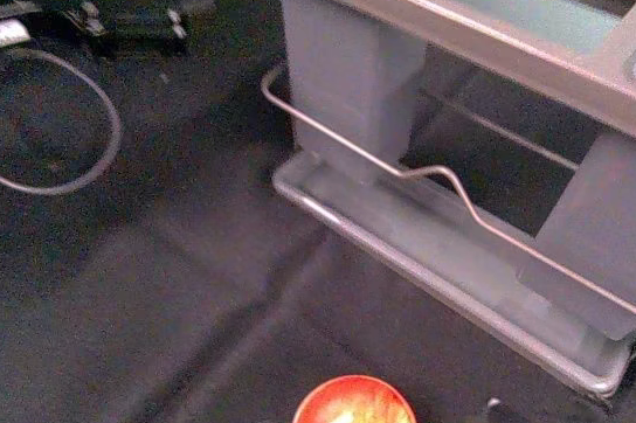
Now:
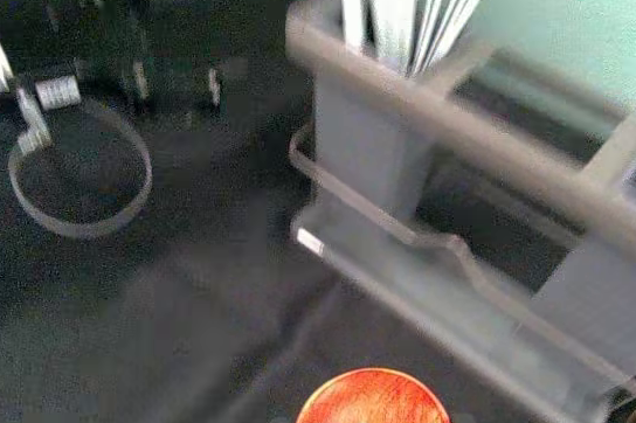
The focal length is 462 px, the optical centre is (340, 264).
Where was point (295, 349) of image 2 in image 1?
[281, 310]
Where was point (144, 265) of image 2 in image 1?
[116, 228]
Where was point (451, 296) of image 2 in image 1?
[450, 245]
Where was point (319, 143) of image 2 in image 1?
[293, 71]
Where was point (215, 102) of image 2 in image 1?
[180, 40]
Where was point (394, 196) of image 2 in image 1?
[379, 131]
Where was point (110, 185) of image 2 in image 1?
[77, 146]
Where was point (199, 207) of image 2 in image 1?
[174, 165]
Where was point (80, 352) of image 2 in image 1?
[49, 322]
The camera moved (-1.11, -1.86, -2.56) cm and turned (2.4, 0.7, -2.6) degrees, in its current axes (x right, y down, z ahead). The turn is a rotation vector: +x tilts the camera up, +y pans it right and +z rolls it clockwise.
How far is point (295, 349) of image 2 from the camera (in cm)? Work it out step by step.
Match in image 1: (281, 310)
Lens distortion: small
With the camera's turn undone = (281, 310) rotated by (-2.4, -0.7, 2.6) degrees = (272, 327)
Shift in x = 272 − 295 = -23 px
Pixels from centre = 272 − 340 = -68 px
Depth = (focal length × move right − pixels from centre × move ahead) ÷ shift = (462 × (-1.11) − (-68) × (-2.56)) ÷ (-23) = (-512.82 − 174.08) ÷ (-23) = -686.9 ÷ (-23) = 29.9 cm
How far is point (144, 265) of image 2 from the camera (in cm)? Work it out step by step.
Match in image 1: (116, 228)
Lens distortion: small
With the camera's turn undone = (116, 228) rotated by (-2.4, -0.7, 2.6) degrees = (111, 237)
Shift in x = 111 − 144 = -33 px
Pixels from centre = 111 − 340 = -229 px
Depth = (focal length × move right − pixels from centre × move ahead) ÷ shift = (462 × (-1.11) − (-229) × (-2.56)) ÷ (-33) = (-512.82 − 586.24) ÷ (-33) = -1099.06 ÷ (-33) = 33.3 cm
